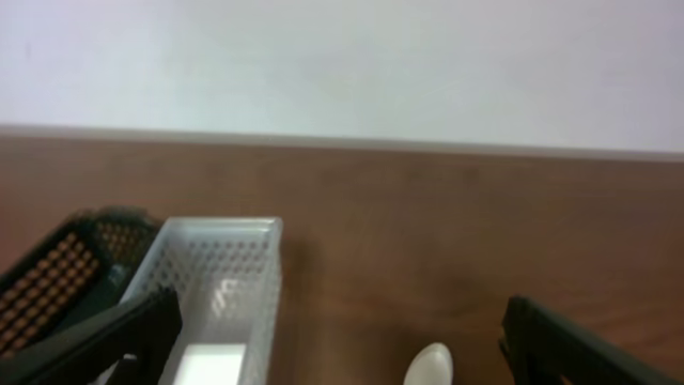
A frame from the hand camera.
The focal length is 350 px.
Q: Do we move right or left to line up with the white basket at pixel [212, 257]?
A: left
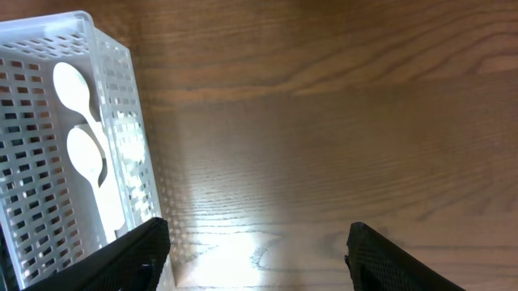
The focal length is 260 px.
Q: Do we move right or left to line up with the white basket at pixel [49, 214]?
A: left
